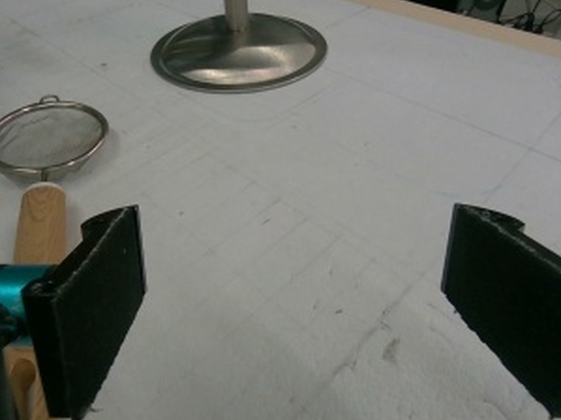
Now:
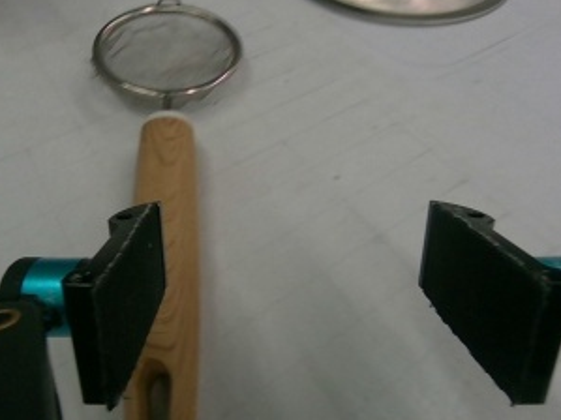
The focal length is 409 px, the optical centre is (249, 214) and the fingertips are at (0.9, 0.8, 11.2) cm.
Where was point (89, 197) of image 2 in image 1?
out of view
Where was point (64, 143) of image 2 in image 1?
out of view
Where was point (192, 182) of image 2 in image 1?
[64, 233]
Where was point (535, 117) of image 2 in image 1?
[335, 146]
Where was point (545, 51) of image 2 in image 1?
[346, 98]
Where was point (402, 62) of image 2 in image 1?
[239, 120]
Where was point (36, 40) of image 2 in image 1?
out of view
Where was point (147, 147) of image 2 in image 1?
[24, 211]
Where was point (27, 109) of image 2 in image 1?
out of view
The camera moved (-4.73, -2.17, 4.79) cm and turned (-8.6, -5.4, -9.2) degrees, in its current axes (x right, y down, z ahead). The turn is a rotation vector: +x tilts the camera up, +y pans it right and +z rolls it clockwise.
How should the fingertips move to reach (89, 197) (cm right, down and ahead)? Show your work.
Same point in image 1: out of view, so can't triangulate
Depth ≈ 16.1 cm
Right of the camera = (x − centre x) × depth / focal length = (89 − 249) × 16.1 / 409 = -6.3 cm
Down from the camera = (y − centre y) × depth / focal length = (197 − 214) × 16.1 / 409 = -0.7 cm
Offset = (right, down, depth) − fingertips = (-6.3, -0.7, 16.1) − (0.9, 0.8, 11.2) = (-7.2, -1.5, 4.9) cm
Would closing now pinch that exact spot? no
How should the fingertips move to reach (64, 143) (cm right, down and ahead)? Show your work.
Same point in image 1: out of view, so can't triangulate
Depth ≈ 17.9 cm
Right of the camera = (x − centre x) × depth / focal length = (64 − 249) × 17.9 / 409 = -8.1 cm
Down from the camera = (y − centre y) × depth / focal length = (143 − 214) × 17.9 / 409 = -3.1 cm
Offset = (right, down, depth) − fingertips = (-8.1, -3.1, 17.9) − (0.9, 0.8, 11.2) = (-9.0, -3.9, 6.7) cm
Would closing now pinch that exact spot? no
